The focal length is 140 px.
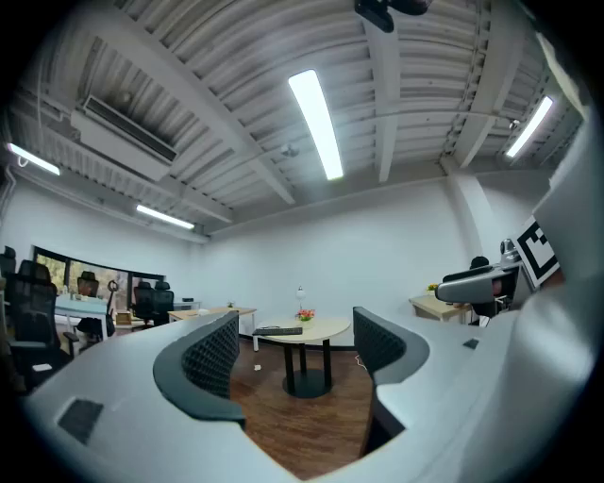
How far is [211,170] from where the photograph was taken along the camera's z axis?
6.748 feet

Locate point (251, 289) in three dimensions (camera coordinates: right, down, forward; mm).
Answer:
(-1078, 1087, 2916)

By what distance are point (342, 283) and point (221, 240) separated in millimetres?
3290

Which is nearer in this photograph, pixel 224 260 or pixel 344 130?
pixel 344 130

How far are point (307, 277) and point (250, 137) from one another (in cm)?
239.4

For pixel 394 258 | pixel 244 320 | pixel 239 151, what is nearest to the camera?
pixel 239 151

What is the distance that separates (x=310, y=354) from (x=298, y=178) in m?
3.163

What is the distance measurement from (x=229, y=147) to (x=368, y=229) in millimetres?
2563

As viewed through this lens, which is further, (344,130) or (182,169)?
(182,169)

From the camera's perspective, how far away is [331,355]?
6.443 ft

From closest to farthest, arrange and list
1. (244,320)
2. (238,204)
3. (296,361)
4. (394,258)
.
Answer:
1. (296,361)
2. (394,258)
3. (244,320)
4. (238,204)

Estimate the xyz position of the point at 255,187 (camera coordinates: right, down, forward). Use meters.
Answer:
(-0.931, -1.065, 2.731)

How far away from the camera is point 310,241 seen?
8.730 feet

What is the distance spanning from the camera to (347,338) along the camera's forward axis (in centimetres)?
209.2

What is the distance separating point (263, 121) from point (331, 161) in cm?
101.5

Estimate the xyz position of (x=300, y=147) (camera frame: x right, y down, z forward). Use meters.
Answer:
(-0.007, -1.376, 1.914)

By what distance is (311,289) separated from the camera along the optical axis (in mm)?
2446

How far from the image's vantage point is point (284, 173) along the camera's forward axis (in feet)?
7.942

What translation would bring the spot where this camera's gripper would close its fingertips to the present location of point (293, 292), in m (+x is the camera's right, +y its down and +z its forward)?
(-0.157, 0.948, 2.448)

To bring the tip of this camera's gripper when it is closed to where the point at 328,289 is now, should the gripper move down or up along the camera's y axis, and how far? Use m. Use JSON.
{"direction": "down", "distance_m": 0.802}

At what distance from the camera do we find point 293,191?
282.1cm

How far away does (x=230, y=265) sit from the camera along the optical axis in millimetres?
3304

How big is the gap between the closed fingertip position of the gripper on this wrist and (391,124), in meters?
2.090

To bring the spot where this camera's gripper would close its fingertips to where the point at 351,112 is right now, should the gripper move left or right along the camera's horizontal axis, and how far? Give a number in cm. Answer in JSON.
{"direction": "right", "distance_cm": 62.0}

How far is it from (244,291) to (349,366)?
2482mm

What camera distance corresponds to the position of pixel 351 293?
2.184 m
